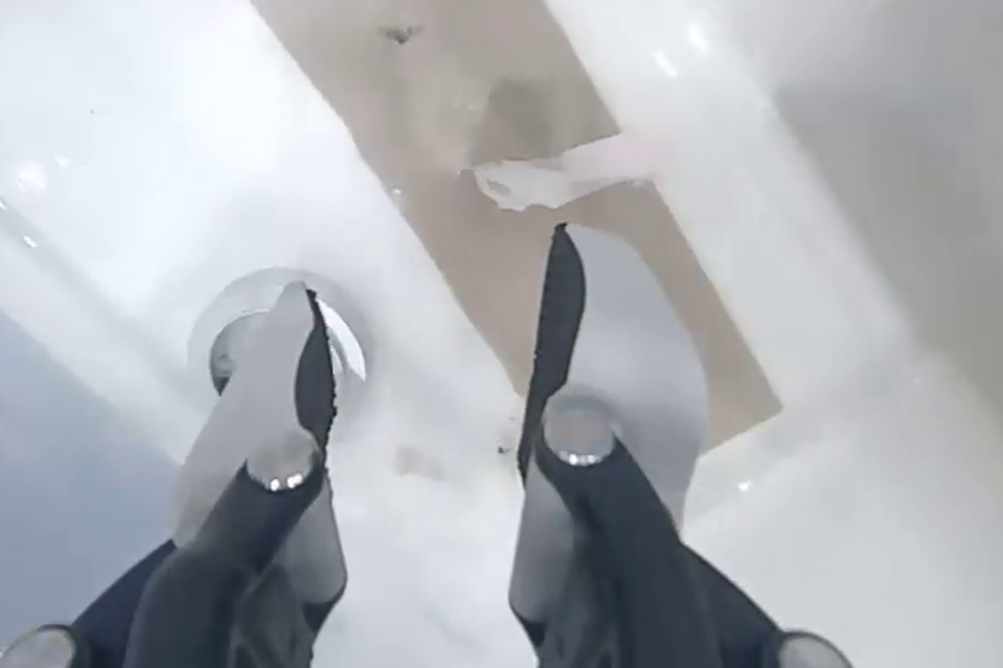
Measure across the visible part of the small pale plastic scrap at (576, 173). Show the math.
True span ≈ 4.6 cm
Edge pixels: (483, 194), (658, 156)
Apparent span = √((658 - 483)² + (194 - 156)²) = 179 px
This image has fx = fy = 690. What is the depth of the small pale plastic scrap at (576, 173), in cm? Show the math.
Distance from the camera = focal length · true span / apparent span = 690 · 4.6 / 179 = 17.7 cm
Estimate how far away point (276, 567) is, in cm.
7.8
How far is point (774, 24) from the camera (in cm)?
16.1
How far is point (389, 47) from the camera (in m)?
0.166
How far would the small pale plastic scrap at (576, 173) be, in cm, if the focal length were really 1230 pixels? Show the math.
Distance from the camera = focal length · true span / apparent span = 1230 · 4.6 / 179 = 31.6 cm
